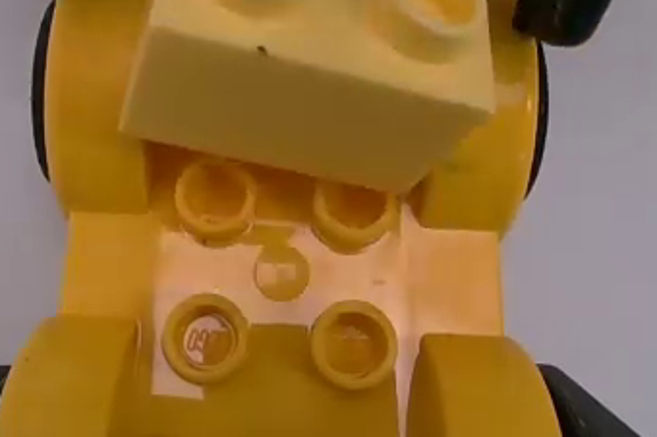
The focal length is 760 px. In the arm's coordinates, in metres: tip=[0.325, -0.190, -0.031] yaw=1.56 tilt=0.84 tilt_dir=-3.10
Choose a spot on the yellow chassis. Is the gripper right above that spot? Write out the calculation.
Yellow chassis: pixel (281, 271)
Going straight down, the gripper lands at: (265, 414)
Gap right in the picture: about 0.004 m
Gap up in the picture: about 0.015 m
Picture right, in the arm's axes = (cos(yaw), sin(yaw)) = (cos(1.56), sin(1.56)) = (0.011, 1.000)
Picture up, in the arm's axes = (-sin(yaw), cos(yaw)) = (-1.000, 0.011)
Move = gap right * picture right + gap up * picture up = 0.004 * (0.011, 1.000) + 0.015 * (-1.000, 0.011) = (-0.015, 0.004) m
New position = tip + move = (0.325, -0.190) + (-0.015, 0.004) = (0.310, -0.186) m
Length of the move = sqrt((-0.015)^2 + 0.004^2) = 0.016 m
Lined up (within 0.02 m)? 0.016 < 0.02, so yes
